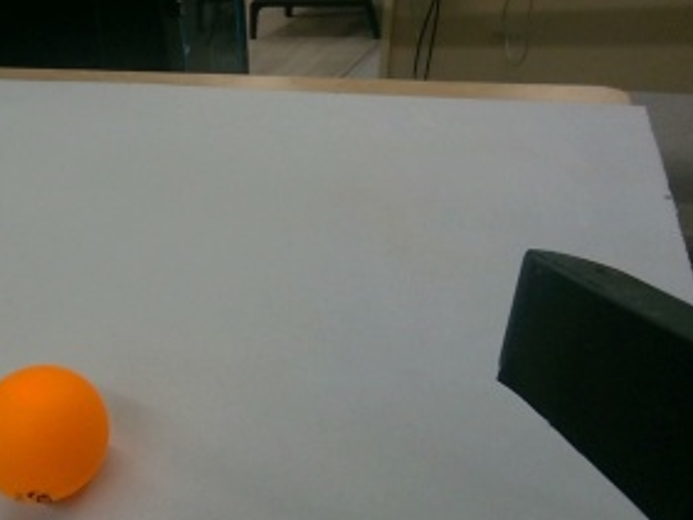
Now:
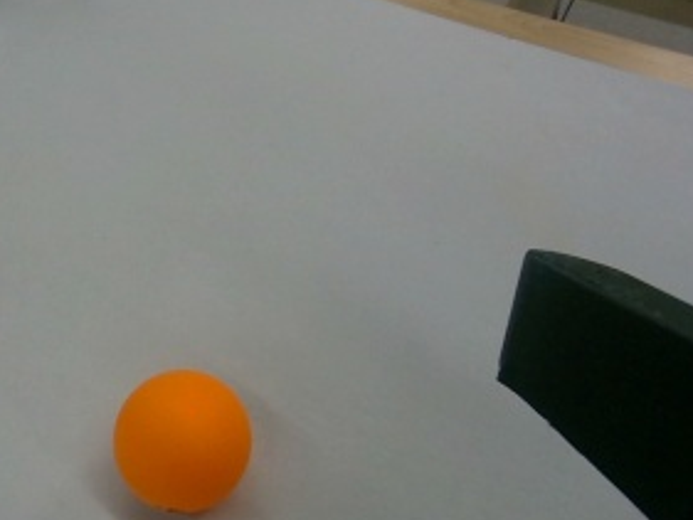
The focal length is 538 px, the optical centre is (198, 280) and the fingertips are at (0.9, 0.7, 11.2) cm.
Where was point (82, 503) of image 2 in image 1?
out of view
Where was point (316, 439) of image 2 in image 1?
[183, 419]
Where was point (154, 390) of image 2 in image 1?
[6, 385]
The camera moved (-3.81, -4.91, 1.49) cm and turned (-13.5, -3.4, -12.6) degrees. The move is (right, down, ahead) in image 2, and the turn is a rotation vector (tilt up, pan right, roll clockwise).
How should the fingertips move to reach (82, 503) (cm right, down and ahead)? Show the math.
Match in image 1: out of view, so can't triangulate
Depth ≈ 16.2 cm
Right of the camera = (x - centre x) * depth / focal length = (82 - 198) * 16.2 / 538 = -3.5 cm
Down from the camera = (y - centre y) * depth / focal length = (503 - 280) * 16.2 / 538 = 6.7 cm
Offset = (right, down, depth) - fingertips = (-3.5, 6.7, 16.2) - (0.9, 0.7, 11.2) = (-4.4, 6.0, 5.0) cm
Between the fingers? no
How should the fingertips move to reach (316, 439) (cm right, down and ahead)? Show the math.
Match in image 1: (183, 419)
Lens distortion: small
Without the rotation = (183, 419) rotated by (13.5, 3.4, 12.6) degrees = (199, 287)
Parallax in y = 287 - 439 = -152 px
Pixels from centre = 287 - 280 = 7 px
Depth = (focal length * move down - pixels from centre * move ahead) / parallax = (538 * (-4.91) - 7 * 1.49) / (-152) = (-2641.58 - 10.43) / (-152) = -2652.01 / (-152) = 17.4 cm
Right of the camera = (x - centre x) * depth / focal length = (316 - 198) * 17.4 / 538 = 3.8 cm
Down from the camera = (y - centre y) * depth / focal length = (439 - 280) * 17.4 / 538 = 5.1 cm
Offset = (right, down, depth) - fingertips = (3.8, 5.1, 17.4) - (0.9, 0.7, 11.2) = (2.9, 4.4, 6.2) cm
Between the fingers? no
